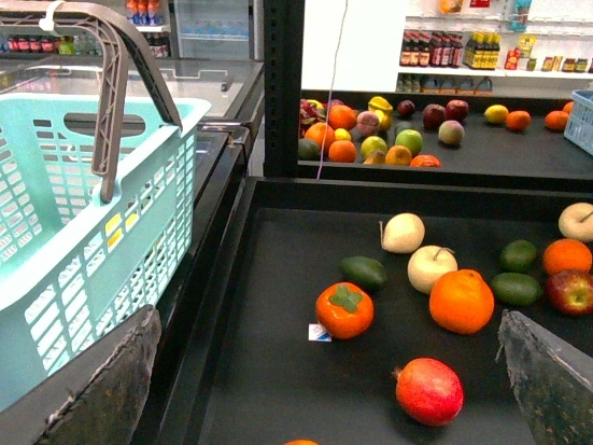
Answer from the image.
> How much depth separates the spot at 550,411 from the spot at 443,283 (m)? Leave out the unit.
0.588
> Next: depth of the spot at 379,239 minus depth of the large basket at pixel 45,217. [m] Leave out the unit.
0.328
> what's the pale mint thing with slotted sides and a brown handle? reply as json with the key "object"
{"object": "shopping basket"}
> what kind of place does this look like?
a grocery store
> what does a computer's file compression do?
makes files take up less space
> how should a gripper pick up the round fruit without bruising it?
grip gently around its sides
